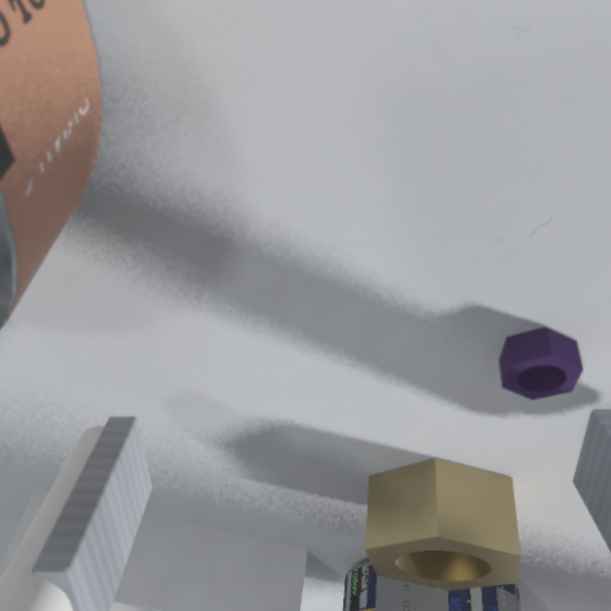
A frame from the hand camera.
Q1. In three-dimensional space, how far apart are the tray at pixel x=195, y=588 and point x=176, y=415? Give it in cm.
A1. 8.5 cm

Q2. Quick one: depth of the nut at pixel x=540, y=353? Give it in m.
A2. 0.100 m

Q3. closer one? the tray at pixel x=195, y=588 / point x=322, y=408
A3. point x=322, y=408

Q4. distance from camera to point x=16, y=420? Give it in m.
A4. 0.160 m

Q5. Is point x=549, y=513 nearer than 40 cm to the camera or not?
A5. yes

